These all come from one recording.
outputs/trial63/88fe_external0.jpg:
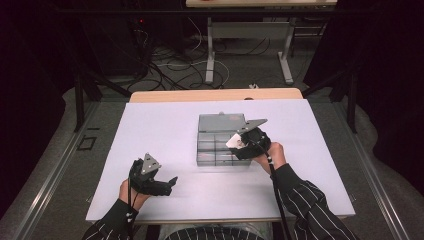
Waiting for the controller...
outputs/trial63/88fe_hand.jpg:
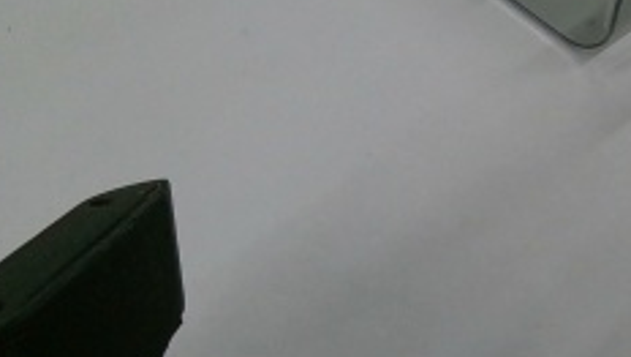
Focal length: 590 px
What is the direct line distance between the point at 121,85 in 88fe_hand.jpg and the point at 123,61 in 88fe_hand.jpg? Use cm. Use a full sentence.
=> The distance from the point at 121,85 in 88fe_hand.jpg to the point at 123,61 in 88fe_hand.jpg is 1.2 cm.
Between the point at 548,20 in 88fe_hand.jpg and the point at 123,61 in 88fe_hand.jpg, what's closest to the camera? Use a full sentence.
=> For the point at 548,20 in 88fe_hand.jpg versus the point at 123,61 in 88fe_hand.jpg, closer to the camera is the point at 548,20 in 88fe_hand.jpg.
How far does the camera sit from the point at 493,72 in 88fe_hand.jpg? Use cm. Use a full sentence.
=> The z-distance from the camera to the point at 493,72 in 88fe_hand.jpg is 19.1 cm.
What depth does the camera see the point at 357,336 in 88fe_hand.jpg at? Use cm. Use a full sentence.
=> Seen from the camera, the point at 357,336 in 88fe_hand.jpg lies at a depth of 15.6 cm.
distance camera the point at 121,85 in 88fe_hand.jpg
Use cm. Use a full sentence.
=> The point at 121,85 in 88fe_hand.jpg sits 22.6 cm from the camera.
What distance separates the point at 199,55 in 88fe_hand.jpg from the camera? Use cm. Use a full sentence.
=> The point at 199,55 in 88fe_hand.jpg is at a depth of 22.6 cm.
